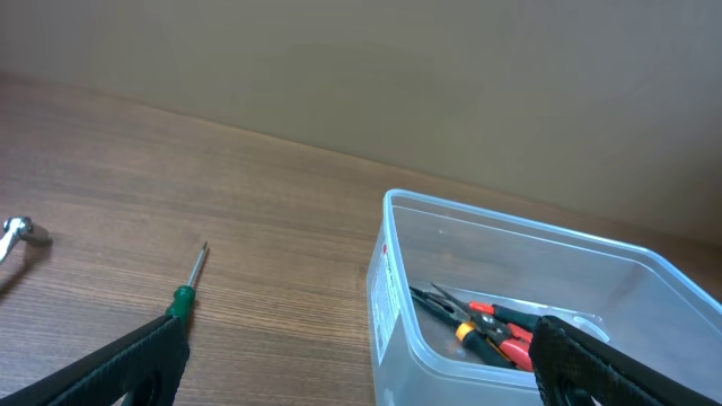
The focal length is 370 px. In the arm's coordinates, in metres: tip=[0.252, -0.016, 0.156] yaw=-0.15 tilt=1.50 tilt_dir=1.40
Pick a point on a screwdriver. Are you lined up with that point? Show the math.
Screwdriver: pixel (184, 297)
Where the gripper would land if lowered straight down: below the picture
Gap right in the picture ~ -0.092 m
Gap up in the picture ~ 0.136 m
Picture right, in the arm's axes = (cos(yaw), sin(yaw)) = (cos(-0.15), sin(-0.15)) = (0.989, -0.149)
Picture up, in the arm's axes = (-sin(yaw), cos(yaw)) = (0.149, 0.989)
Move = gap right * picture right + gap up * picture up = -0.092 * (0.989, -0.149) + 0.136 * (0.149, 0.989) = (-0.071, 0.148) m
New position = tip + move = (0.252, -0.016) + (-0.071, 0.148) = (0.181, 0.132) m
Distance to move = sqrt((-0.071)**2 + 0.148**2) = 0.164 m
Lined up (within 0.02 m)? 0.164 >= 0.02, so no
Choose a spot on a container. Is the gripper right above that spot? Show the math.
Container: pixel (535, 266)
Where the gripper would land if lowered straight down: below the picture
Gap right in the picture ~ 0.228 m
Gap up in the picture ~ 0.236 m
Picture right, in the arm's axes = (cos(yaw), sin(yaw)) = (cos(-0.15), sin(-0.15)) = (0.989, -0.149)
Picture up, in the arm's axes = (-sin(yaw), cos(yaw)) = (0.149, 0.989)
Move = gap right * picture right + gap up * picture up = 0.228 * (0.989, -0.149) + 0.236 * (0.149, 0.989) = (0.261, 0.199) m
New position = tip + move = (0.252, -0.016) + (0.261, 0.199) = (0.513, 0.183) m
Distance to move = sqrt(0.261**2 + 0.199**2) = 0.328 m
Lined up (within 0.02 m)? 0.328 >= 0.02, so no
